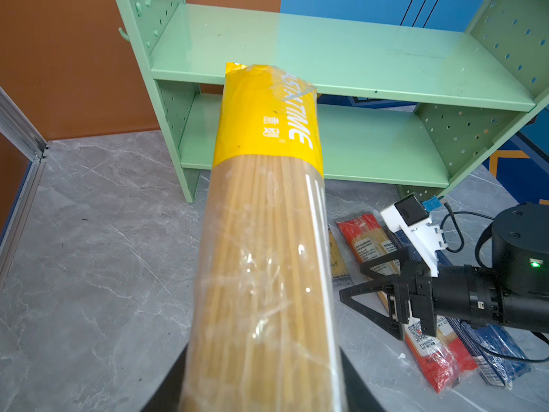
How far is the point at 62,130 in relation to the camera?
0.559 m

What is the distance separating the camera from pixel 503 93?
1.040ft

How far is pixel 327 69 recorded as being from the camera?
304 millimetres

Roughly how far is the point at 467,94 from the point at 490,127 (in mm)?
115

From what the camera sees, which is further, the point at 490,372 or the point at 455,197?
the point at 455,197

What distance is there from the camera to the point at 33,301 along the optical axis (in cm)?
36.6

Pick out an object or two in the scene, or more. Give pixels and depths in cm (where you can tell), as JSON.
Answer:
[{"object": "green shelf", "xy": [368, 53], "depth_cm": 34.1}, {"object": "yellow spaghetti pack", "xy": [261, 214]}]

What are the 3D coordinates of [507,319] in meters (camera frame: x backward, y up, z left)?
(-0.249, -0.107, -0.235)

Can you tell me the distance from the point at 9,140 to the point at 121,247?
1.269 ft

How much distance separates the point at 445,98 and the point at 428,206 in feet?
0.429

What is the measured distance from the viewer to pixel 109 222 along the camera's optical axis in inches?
17.81

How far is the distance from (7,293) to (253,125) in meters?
0.540

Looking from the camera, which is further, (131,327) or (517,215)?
(131,327)

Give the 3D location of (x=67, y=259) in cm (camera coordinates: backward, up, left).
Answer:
(-40.7, -9.2, 38.4)

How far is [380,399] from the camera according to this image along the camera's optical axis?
364 mm

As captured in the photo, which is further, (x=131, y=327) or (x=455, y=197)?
(x=455, y=197)

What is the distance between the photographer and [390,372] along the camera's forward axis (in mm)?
384

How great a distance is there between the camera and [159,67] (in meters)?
0.269
